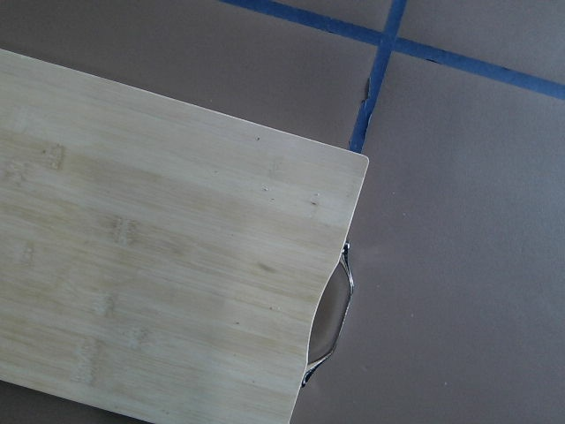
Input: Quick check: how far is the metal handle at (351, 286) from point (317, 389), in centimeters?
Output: 8.8 cm
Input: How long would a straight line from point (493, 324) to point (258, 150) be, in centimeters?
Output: 22.8 cm
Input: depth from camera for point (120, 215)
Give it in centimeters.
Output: 30.3 cm
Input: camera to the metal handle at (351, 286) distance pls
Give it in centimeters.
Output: 31.7 cm
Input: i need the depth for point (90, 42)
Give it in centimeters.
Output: 30.5 cm
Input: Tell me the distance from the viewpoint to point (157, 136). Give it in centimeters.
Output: 30.0 cm
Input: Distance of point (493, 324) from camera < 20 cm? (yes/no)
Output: No
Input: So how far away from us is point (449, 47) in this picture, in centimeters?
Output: 30.3 cm
